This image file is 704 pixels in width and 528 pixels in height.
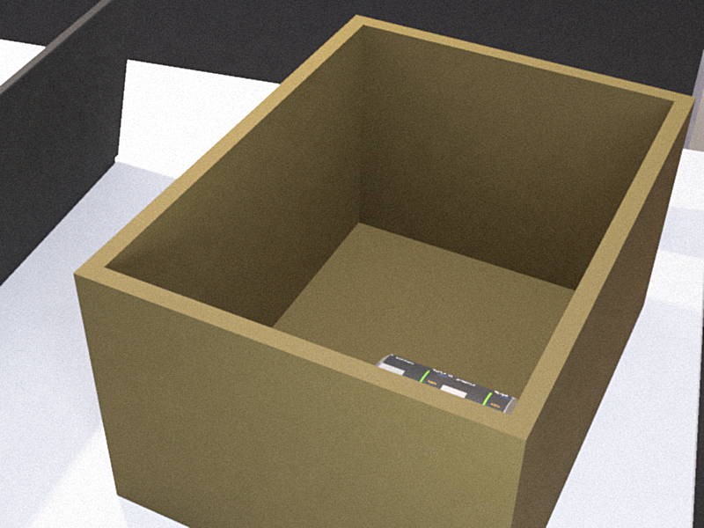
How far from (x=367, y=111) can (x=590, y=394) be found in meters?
0.345

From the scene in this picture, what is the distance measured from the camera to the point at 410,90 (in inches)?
37.79

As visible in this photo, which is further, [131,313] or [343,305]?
[343,305]

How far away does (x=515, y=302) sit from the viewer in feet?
3.254

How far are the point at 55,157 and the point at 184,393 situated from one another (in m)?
0.390

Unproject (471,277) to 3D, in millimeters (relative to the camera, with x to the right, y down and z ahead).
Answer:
(112, 13, 1018)

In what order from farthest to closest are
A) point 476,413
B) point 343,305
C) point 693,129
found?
point 693,129 > point 343,305 > point 476,413

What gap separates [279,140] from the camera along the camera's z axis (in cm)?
86.0

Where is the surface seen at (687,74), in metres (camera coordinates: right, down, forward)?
(0.817, -0.462, 2.633)

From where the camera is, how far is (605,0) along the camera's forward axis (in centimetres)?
293.7

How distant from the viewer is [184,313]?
65.2 cm

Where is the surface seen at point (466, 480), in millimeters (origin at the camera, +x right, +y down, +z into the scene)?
(66, 124, 621)

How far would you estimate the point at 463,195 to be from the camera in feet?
3.285

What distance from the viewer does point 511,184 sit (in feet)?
3.178

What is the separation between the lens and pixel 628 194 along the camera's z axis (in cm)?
75.4

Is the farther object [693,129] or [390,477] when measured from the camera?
[693,129]

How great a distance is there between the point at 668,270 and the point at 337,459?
0.496 meters

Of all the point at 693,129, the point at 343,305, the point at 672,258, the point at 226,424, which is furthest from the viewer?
the point at 693,129

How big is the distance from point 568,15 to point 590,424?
2173 millimetres

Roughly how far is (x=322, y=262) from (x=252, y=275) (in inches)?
5.72

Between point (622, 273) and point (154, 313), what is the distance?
325 millimetres

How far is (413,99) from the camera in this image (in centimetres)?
96.4
